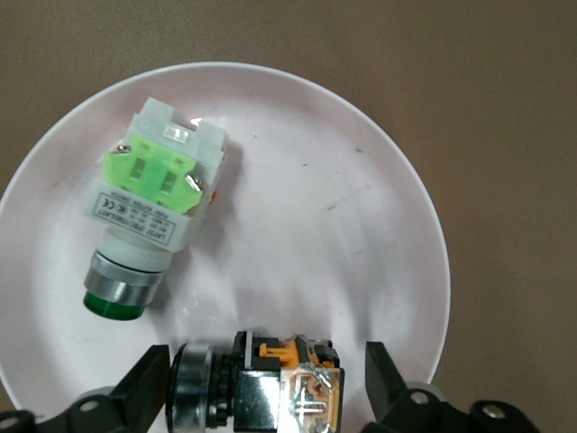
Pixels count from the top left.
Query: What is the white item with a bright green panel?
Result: It looks like an electrical push-button switch with a green cap.
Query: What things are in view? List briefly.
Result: Plate, two electrical switch parts, black gripper jaws, brown surface
Query: Relative to the hand, does the pale pink plate located at (343, 207) fall on the left or right?
Result: Right
Query: i need the depth for the pale pink plate located at (343, 207)
Result: ~6.1 inches
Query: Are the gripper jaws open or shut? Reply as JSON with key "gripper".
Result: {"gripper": "open"}
Query: you're the gripper. is the orange switch located at (262, 389) less than 2 inches from your fingertips?
Result: Yes
